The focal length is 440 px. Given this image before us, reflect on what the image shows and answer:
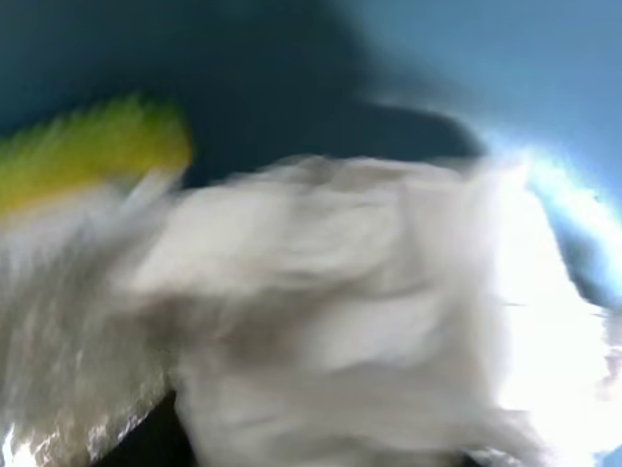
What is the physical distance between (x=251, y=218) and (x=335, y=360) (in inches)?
1.21

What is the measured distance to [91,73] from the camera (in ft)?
0.315

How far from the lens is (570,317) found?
90 mm

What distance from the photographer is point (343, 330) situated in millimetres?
79

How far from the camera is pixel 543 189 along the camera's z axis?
9.6cm

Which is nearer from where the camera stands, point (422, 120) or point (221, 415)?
point (221, 415)

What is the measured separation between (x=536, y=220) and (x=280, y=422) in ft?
0.212

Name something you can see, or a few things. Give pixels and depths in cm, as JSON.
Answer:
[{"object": "yellow-green wrapper", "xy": [8, 168], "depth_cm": 8.6}]

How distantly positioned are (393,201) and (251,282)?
32mm

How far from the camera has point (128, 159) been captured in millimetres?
88

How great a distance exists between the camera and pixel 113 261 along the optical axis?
8.4cm

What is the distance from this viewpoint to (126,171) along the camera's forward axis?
8.8 cm

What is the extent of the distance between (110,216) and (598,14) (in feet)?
0.378

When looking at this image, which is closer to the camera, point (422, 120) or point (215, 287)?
point (215, 287)

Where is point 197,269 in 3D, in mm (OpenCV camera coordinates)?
(-21, 7, 81)

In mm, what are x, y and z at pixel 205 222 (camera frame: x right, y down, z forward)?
(-21, -2, 84)

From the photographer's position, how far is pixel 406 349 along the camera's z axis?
0.256ft
